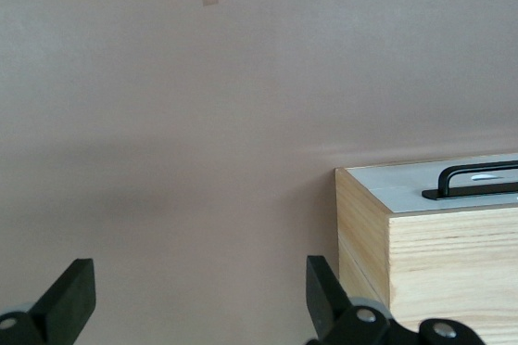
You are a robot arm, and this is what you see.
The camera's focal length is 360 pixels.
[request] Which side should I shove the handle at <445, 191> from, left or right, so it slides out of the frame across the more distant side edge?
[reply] right
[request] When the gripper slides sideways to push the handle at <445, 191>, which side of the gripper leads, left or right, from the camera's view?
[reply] right
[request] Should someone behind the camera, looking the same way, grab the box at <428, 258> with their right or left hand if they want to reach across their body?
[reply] left
